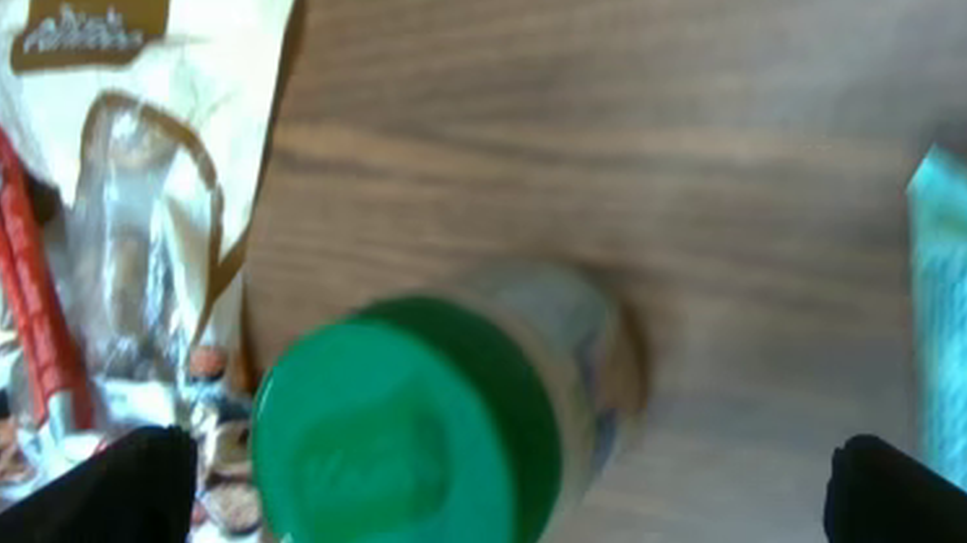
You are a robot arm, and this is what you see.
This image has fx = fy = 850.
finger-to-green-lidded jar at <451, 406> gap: 6.8cm.
